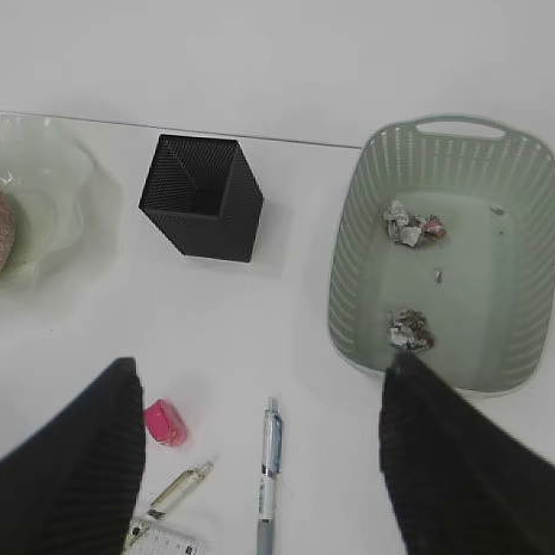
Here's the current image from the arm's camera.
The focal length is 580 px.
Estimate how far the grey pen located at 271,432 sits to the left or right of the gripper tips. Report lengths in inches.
right by 0.6 in

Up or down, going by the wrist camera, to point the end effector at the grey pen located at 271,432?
down

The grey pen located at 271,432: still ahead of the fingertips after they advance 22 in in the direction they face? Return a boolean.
false

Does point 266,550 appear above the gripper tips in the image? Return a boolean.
false

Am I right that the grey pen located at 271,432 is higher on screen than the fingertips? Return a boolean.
false

